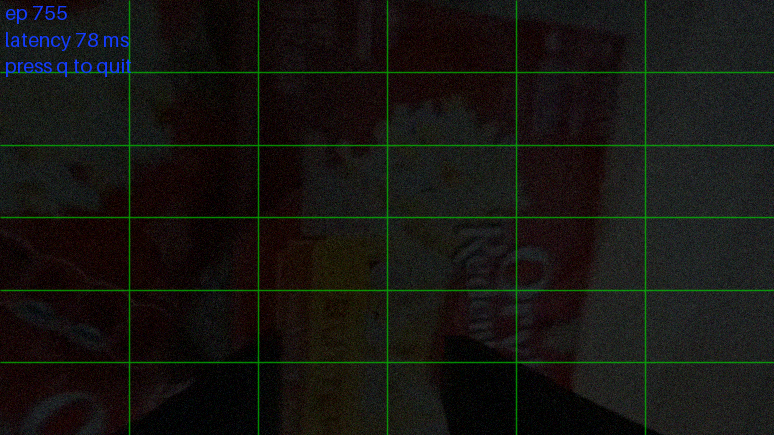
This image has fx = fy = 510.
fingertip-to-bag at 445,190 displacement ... Right 20 mm / up 32 mm / forward 29 mm.
